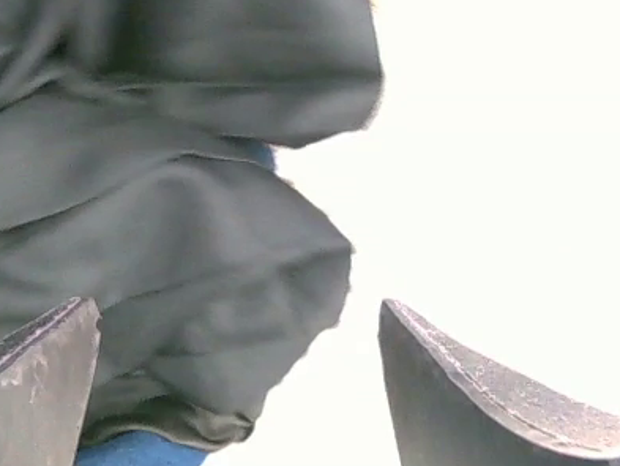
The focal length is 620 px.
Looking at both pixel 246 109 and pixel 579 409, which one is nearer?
pixel 579 409

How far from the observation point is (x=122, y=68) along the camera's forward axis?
249mm

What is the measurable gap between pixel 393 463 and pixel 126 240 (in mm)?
312

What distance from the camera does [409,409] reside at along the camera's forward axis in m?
0.12

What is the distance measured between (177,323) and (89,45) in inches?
4.60

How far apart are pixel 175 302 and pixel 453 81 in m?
0.32

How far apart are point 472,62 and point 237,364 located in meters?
0.33

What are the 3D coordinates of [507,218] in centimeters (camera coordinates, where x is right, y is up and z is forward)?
(15.7, 1.1, 51.0)

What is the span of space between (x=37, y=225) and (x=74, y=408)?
110 mm

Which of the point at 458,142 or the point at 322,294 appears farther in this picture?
the point at 458,142

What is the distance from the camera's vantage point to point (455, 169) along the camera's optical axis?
484mm

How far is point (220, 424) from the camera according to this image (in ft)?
0.95

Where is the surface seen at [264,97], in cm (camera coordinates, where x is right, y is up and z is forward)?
(-2.0, 5.9, 26.7)

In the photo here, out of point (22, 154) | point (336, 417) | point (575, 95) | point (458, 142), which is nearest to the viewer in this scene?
point (22, 154)

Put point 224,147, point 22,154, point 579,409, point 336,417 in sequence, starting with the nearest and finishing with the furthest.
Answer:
point 579,409 < point 22,154 < point 224,147 < point 336,417

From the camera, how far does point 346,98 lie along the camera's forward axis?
0.27 m

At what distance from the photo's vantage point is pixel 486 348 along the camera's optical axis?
50.1cm

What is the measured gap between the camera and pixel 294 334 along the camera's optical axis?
283 millimetres

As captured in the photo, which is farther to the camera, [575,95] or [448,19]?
[575,95]

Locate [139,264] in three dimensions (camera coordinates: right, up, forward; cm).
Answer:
(-6.7, -1.2, 23.8)

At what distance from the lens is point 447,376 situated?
96mm

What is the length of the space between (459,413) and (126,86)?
8.34 inches

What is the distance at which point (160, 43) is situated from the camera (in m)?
0.25
